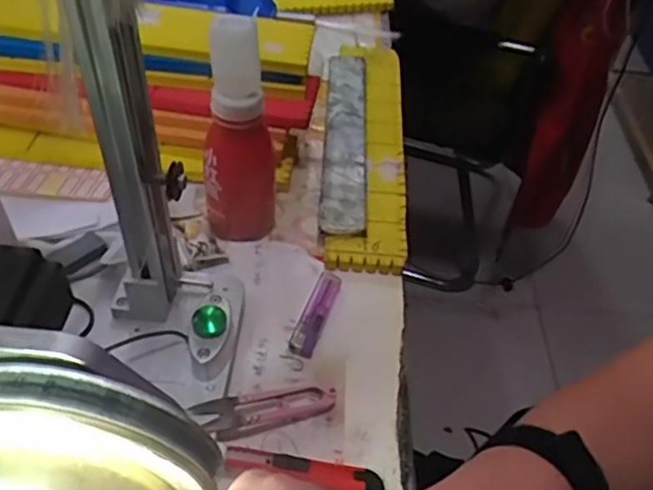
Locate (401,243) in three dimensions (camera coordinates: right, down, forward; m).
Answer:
(0.065, -0.001, 0.552)

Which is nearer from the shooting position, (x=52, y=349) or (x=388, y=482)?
(x=52, y=349)

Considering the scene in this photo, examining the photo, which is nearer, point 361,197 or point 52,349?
point 52,349

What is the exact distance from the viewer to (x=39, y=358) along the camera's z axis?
0.751 feet

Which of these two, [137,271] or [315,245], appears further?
[315,245]

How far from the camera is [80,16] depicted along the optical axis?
31.7 centimetres

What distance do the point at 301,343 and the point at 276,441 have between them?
0.077 meters

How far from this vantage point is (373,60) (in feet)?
2.464

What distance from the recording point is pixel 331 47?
832 millimetres

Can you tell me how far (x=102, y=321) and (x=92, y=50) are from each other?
0.721 ft

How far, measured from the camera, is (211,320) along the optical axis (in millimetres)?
445

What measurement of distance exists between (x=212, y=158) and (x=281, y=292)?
120 mm

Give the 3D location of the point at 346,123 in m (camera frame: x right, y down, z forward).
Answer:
(0.021, -0.124, 0.659)

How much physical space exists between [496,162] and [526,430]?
98.9 cm

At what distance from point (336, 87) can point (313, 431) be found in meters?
0.399

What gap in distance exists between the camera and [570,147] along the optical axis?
120.6 centimetres

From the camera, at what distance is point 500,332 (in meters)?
1.444

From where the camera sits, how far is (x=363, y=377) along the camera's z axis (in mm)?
470

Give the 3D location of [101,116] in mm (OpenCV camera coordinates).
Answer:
(-126, -72, 359)

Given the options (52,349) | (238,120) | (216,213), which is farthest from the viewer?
(216,213)

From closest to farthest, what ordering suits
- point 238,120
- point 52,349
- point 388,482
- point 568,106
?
point 52,349 → point 388,482 → point 238,120 → point 568,106

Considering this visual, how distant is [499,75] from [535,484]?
846mm

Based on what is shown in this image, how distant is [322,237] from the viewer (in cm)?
55.8
